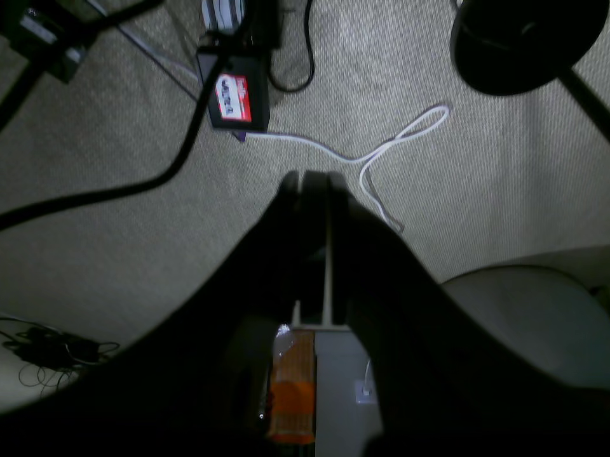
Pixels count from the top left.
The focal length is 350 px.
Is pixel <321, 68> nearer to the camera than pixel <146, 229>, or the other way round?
Pixel <321, 68> is closer.
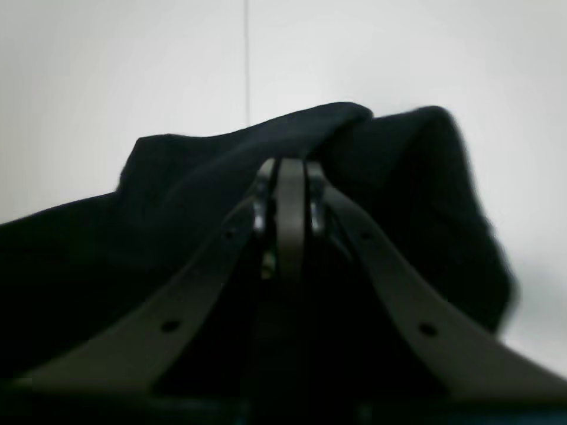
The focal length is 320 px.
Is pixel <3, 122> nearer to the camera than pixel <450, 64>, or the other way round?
Pixel <450, 64> is closer.
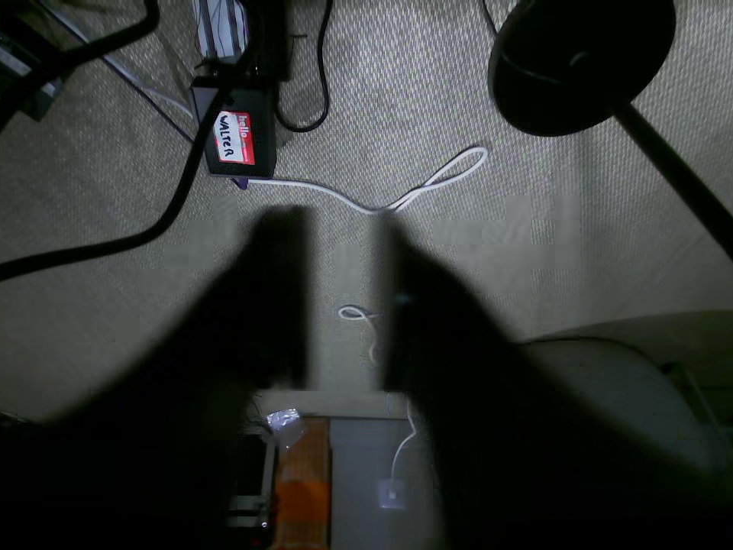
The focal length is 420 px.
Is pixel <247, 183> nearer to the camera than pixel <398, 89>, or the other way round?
Pixel <398, 89> is closer.
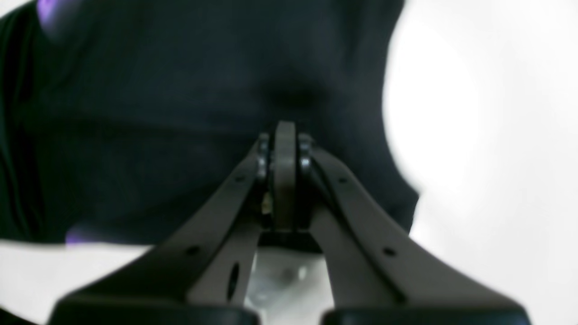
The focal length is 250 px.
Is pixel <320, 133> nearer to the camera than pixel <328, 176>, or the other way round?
Pixel <328, 176> is closer.
